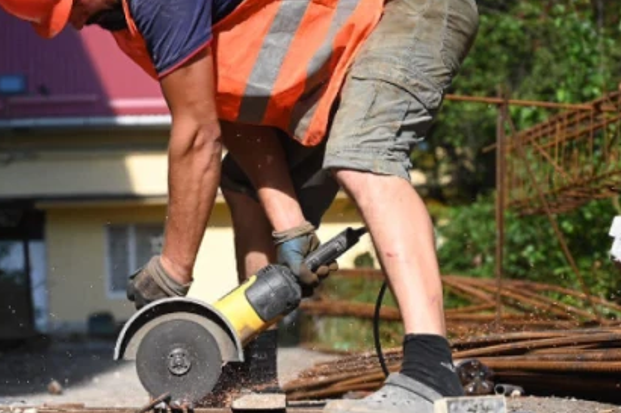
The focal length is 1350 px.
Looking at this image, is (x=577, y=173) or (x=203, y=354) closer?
(x=203, y=354)

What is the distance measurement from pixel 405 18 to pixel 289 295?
96cm

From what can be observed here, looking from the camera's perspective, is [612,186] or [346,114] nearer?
[346,114]

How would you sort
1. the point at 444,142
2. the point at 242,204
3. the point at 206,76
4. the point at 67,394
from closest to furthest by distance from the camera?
1. the point at 206,76
2. the point at 242,204
3. the point at 67,394
4. the point at 444,142

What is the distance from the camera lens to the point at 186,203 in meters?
4.13

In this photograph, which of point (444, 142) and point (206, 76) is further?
point (444, 142)

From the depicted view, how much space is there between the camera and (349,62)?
13.9ft

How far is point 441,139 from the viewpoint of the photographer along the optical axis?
2153cm

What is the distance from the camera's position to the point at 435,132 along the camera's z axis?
21396 mm

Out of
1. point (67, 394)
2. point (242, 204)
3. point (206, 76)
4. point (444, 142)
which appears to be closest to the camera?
point (206, 76)

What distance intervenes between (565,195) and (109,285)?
1615cm

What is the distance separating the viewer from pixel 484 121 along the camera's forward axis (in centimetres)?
1967

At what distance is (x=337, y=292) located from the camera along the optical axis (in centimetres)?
1446

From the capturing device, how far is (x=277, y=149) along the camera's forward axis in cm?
476

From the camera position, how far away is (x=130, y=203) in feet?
77.6

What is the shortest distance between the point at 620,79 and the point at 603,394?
441 inches

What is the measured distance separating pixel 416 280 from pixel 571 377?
1401 millimetres

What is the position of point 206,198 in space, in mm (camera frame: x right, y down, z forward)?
(-320, -23, 4129)

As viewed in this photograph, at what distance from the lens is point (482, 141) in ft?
67.2

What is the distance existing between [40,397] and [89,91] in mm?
17092

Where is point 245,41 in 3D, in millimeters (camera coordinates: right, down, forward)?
(-203, -514, 4203)

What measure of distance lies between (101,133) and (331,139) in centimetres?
1988

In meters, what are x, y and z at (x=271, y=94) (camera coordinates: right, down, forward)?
(-0.12, -0.35, 4.25)
